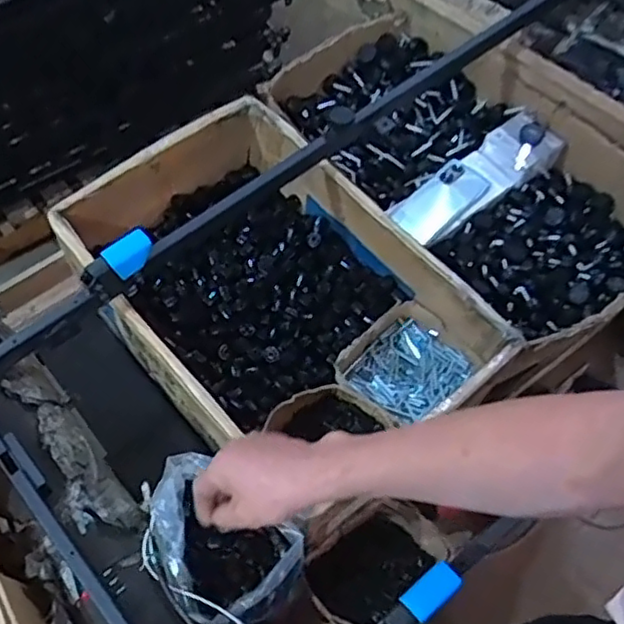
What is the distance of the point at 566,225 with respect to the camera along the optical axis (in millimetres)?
1014

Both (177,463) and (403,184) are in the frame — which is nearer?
(177,463)

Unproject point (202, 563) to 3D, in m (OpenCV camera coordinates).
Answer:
(-0.116, 0.267, 0.672)

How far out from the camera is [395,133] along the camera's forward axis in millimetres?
1122

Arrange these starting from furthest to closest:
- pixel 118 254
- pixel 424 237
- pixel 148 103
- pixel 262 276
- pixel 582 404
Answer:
1. pixel 148 103
2. pixel 424 237
3. pixel 262 276
4. pixel 118 254
5. pixel 582 404

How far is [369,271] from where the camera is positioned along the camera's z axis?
97.4cm

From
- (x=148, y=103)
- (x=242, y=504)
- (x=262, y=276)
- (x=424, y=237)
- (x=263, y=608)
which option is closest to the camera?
(x=242, y=504)

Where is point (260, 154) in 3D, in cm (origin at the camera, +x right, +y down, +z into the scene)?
(-8.2, -23.6, 104.9)

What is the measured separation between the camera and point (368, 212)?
0.893m

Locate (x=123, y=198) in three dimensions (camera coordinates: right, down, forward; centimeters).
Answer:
(-26.2, -15.5, 92.5)

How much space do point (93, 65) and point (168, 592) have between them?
1.402 m

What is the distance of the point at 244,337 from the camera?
89.7 centimetres

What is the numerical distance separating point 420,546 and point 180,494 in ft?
1.047

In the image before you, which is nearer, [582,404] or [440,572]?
[582,404]

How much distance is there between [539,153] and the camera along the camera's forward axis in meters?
1.017

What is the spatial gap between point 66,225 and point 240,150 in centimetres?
32.4

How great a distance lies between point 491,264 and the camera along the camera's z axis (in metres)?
0.982

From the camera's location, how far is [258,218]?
103.9cm

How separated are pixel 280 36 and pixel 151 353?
4.761 ft

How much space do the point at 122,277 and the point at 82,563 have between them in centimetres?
31.4

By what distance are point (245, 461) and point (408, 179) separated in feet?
2.172

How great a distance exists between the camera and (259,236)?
39.57 inches

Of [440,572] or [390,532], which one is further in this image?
[390,532]
